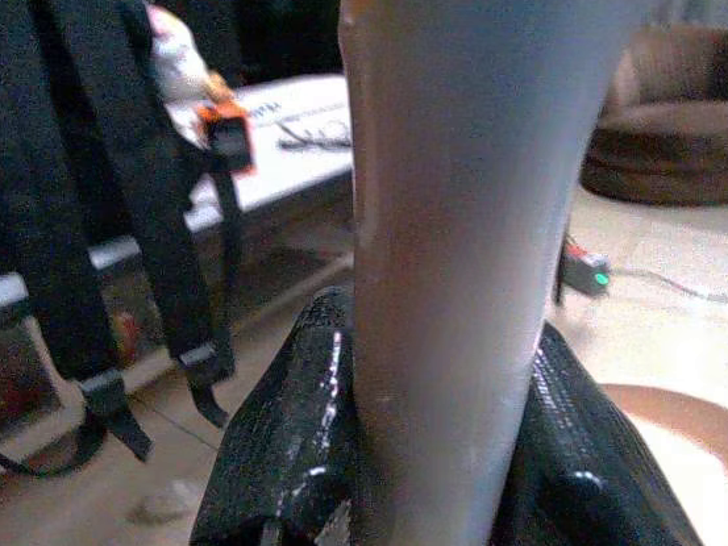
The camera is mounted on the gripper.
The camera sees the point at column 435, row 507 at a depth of 63 millimetres.
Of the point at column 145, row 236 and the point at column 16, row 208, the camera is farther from the point at column 145, row 236.
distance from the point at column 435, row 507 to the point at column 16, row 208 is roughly 363 millimetres
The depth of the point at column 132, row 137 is 381 millimetres.
